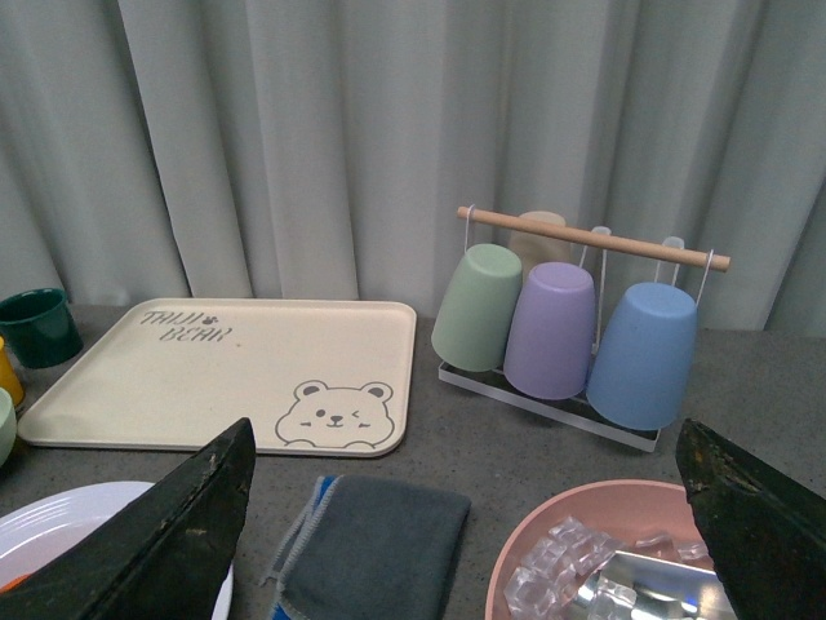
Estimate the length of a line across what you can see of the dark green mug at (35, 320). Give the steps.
Actual size ≈ 9.5 cm
Edges: (25, 292), (51, 365)
Apparent size = √((51 - 25)² + (365 - 292)²) = 77 px
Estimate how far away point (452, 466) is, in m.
0.464
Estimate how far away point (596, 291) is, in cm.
55.4
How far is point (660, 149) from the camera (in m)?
0.582
